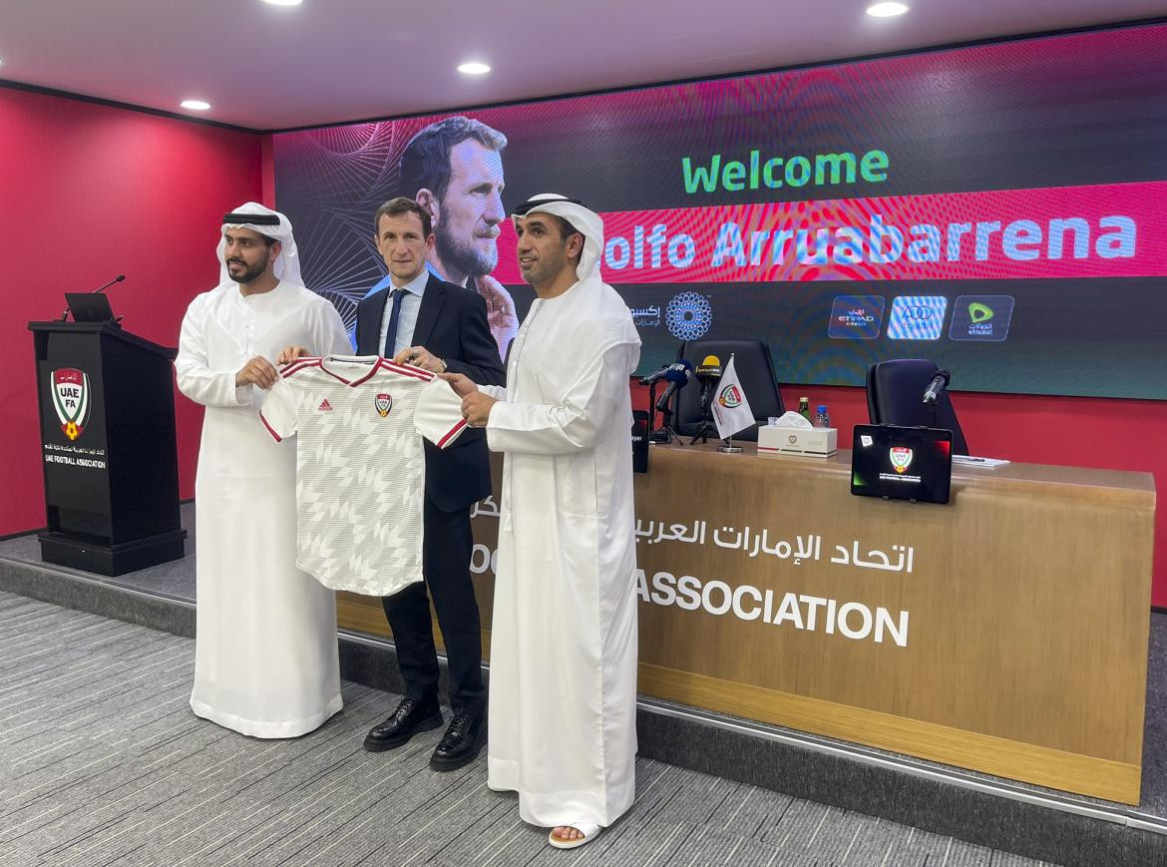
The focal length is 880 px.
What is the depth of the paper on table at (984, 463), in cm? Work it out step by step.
Opposite edges: (952, 458), (1008, 464)
Actual size across the line of sight ≈ 19.1 cm
Size in pixels = √((1008 - 952)² + (464 - 458)²) = 56 px
Depth = focal length · actual size / size in pixels = 880 · 19.1 / 56 = 300.1 cm
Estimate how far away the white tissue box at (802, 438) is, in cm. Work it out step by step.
Opposite edges: (757, 438), (837, 443)
Actual size across the line of sight ≈ 27.9 cm
Size in pixels = √((837 - 757)² + (443 - 438)²) = 80 px
Depth = focal length · actual size / size in pixels = 880 · 27.9 / 80 = 306.9 cm
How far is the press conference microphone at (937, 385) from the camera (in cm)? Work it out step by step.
Opposite edges: (946, 371), (925, 404)
Actual size across the line of sight ≈ 13.2 cm
Size in pixels = √((946 - 925)² + (404 - 371)²) = 39 px
Depth = focal length · actual size / size in pixels = 880 · 13.2 / 39 = 297.8 cm
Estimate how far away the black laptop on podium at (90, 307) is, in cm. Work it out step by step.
Opposite edges: (66, 308), (111, 307)
Actual size across the line of sight ≈ 24.6 cm
Size in pixels = √((111 - 66)² + (308 - 307)²) = 45 px
Depth = focal length · actual size / size in pixels = 880 · 24.6 / 45 = 481.1 cm
